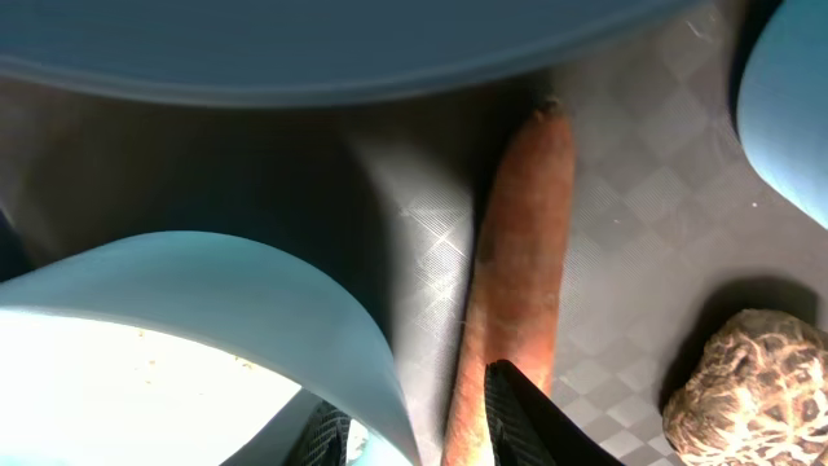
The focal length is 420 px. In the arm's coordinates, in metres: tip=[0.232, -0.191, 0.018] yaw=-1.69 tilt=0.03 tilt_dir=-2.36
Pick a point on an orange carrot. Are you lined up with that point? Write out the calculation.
Orange carrot: at (510, 330)
Where the gripper would land: (411, 310)
Error right in the image ≈ 0.023 m
Error up in the image ≈ 0.007 m (measured in the arm's xy plane; from this camera angle, the point appears below the landing spot)
Image right, in the arm's axes = (cos(yaw), sin(yaw)) = (cos(-1.69), sin(-1.69)) = (-0.119, -0.993)
Image up, in the arm's axes = (-sin(yaw), cos(yaw)) = (0.993, -0.119)
Move = error right × image right + error up × image up = 0.023 × (-0.119, -0.993) + 0.007 × (0.993, -0.119) = (0.004, -0.024) m
New position = tip + move = (0.232, -0.191) + (0.004, -0.024) = (0.236, -0.215) m
Distance to move = √(0.004² + (-0.024)²) = 0.024 m
Lined up (within 0.02 m)? 0.024 ≥ 0.02, so no
